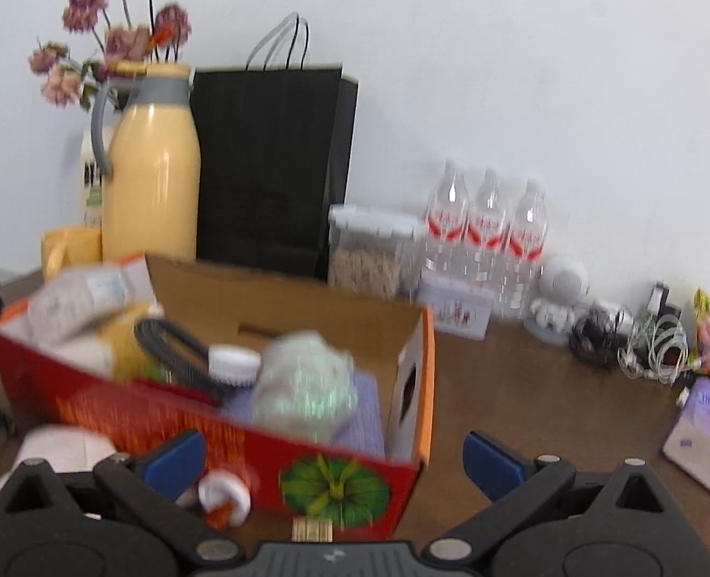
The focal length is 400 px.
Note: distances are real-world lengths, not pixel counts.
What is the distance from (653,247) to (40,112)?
4.523ft

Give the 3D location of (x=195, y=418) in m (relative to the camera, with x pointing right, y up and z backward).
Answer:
(-0.081, -0.064, -0.182)

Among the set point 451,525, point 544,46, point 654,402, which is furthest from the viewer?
point 544,46

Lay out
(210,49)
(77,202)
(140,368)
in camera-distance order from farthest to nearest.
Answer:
(77,202) → (210,49) → (140,368)

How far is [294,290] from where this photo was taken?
1.309 ft

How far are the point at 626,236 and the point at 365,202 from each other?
17.66 inches

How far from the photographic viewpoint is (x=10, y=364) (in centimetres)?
20.9

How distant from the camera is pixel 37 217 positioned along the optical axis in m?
0.794

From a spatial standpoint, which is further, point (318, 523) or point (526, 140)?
point (526, 140)

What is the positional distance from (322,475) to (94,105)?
1.548 ft

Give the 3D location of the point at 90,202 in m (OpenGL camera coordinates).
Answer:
(-0.425, 0.155, -0.533)

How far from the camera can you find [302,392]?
204 mm

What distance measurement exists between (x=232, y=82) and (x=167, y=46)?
0.124 metres

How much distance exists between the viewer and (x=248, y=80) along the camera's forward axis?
520 millimetres

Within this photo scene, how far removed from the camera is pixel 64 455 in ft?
0.588

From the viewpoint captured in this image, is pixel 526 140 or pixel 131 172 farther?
pixel 526 140

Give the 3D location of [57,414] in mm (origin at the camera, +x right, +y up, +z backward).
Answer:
(-211, -82, -213)

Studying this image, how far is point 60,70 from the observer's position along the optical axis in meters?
0.430

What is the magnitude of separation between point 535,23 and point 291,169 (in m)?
0.470

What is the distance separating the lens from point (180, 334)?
28.9cm

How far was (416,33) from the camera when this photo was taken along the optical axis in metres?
0.542

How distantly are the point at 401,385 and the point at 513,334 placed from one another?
0.300 m

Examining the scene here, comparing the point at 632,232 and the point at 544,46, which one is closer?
the point at 544,46
